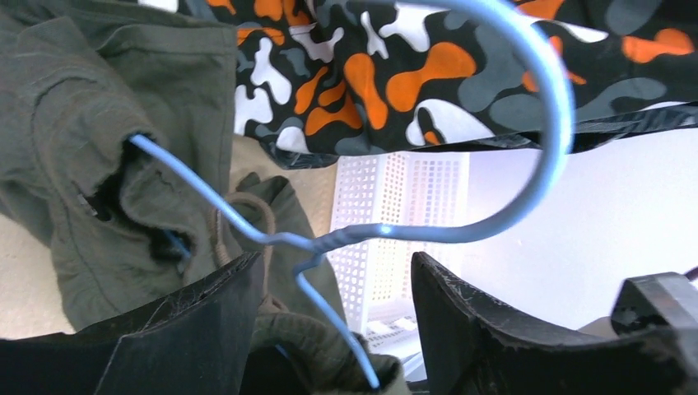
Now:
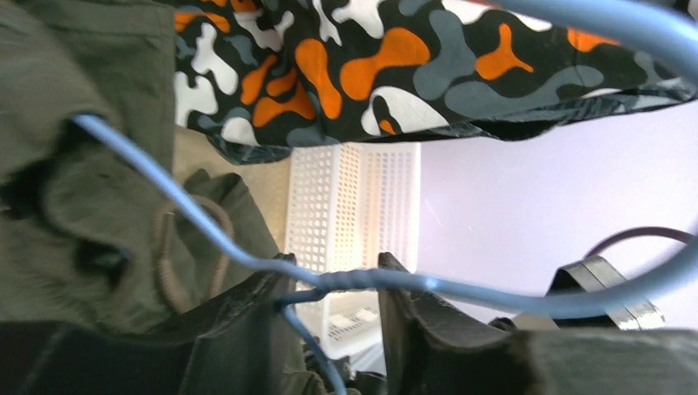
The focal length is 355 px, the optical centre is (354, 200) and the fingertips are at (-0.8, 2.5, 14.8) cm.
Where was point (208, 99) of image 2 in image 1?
[264, 109]
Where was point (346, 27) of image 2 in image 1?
[393, 42]
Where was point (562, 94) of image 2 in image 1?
[618, 106]
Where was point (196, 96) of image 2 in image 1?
[253, 107]
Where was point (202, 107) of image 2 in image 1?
[259, 116]
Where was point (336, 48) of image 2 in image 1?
[383, 62]
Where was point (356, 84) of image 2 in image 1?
[402, 96]
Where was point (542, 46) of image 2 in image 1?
[595, 58]
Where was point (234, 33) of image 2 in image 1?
[289, 46]
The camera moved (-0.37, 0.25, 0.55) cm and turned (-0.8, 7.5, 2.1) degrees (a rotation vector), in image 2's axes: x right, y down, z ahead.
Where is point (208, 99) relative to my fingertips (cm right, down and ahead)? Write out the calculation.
Same point in image 1: (264, 109)
Lens distortion: small
Without the rotation = (264, 109) rotated by (0.8, -7.5, -2.1) degrees = (209, 104)
Shift in y = 104 - 99 = 5 px, too small to triangulate
Depth by eye ~ 29.5 cm
Right of the camera = (x - centre x) * depth / focal length = (208 - 354) * 29.5 / 355 = -12.1 cm
Down from the camera = (y - centre y) * depth / focal length = (99 - 200) * 29.5 / 355 = -8.4 cm
Offset = (right, down, depth) - fingertips = (-12.1, -8.4, 29.5) - (-0.8, 2.5, 14.8) = (-11.3, -10.9, 14.7) cm
Would closing now pinch that exact spot? no
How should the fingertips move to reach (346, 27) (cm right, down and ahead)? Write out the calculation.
Same point in image 1: (393, 42)
Lens distortion: small
Without the rotation = (393, 42) rotated by (0.8, -7.5, -2.1) degrees = (341, 36)
Shift in y = 36 - 27 = 9 px, too small to triangulate
Depth by eye ~ 21.2 cm
Right of the camera = (x - centre x) * depth / focal length = (346 - 354) * 21.2 / 355 = -0.5 cm
Down from the camera = (y - centre y) * depth / focal length = (27 - 200) * 21.2 / 355 = -10.3 cm
Offset = (right, down, depth) - fingertips = (-0.5, -10.3, 21.2) - (-0.8, 2.5, 14.8) = (0.3, -12.8, 6.4) cm
Would closing now pinch that exact spot? no
